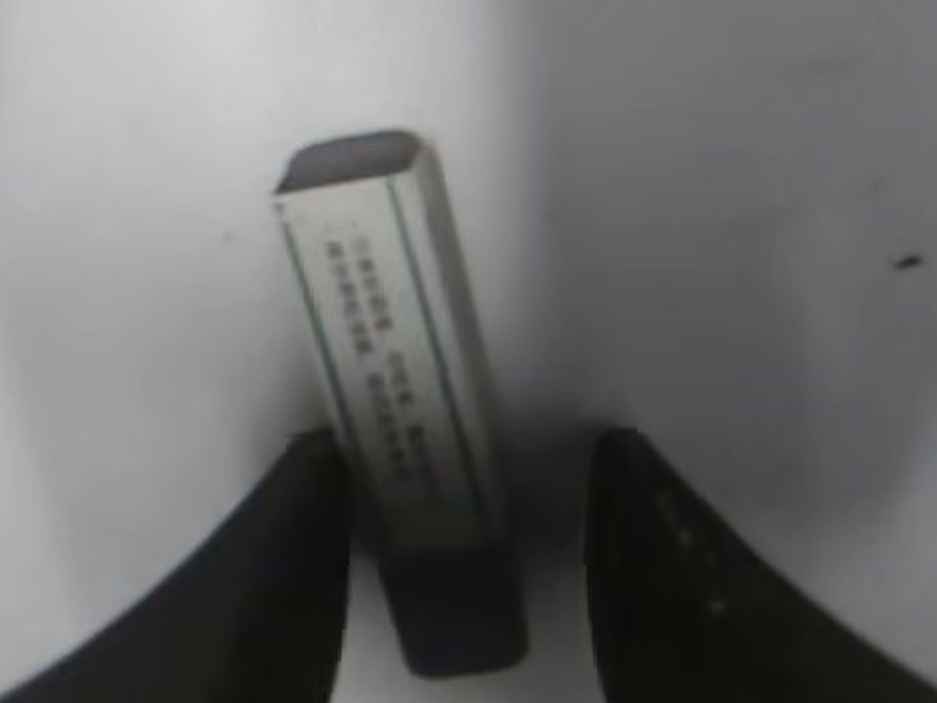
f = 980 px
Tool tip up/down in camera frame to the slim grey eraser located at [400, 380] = up
